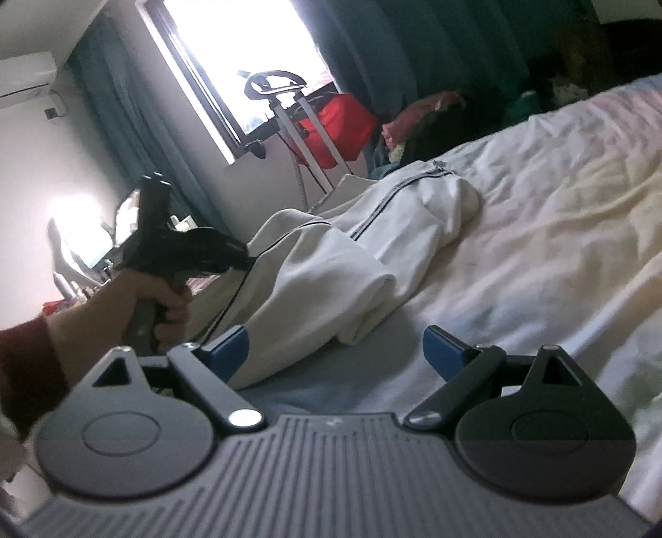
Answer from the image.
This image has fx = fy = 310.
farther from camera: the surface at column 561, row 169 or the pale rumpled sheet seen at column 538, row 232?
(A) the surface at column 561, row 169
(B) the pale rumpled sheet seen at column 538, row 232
(A) the surface at column 561, row 169
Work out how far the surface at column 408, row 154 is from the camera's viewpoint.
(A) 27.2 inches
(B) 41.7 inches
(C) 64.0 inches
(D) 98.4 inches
(B) 41.7 inches
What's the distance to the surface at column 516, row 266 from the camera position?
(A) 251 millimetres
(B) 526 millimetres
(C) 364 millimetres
(A) 251 millimetres
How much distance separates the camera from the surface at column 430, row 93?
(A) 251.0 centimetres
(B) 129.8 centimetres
(B) 129.8 centimetres
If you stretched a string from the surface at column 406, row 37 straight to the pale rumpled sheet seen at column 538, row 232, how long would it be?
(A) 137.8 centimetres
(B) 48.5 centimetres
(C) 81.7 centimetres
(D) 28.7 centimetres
(A) 137.8 centimetres
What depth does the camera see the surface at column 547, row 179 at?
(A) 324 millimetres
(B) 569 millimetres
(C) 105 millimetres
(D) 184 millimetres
(A) 324 millimetres
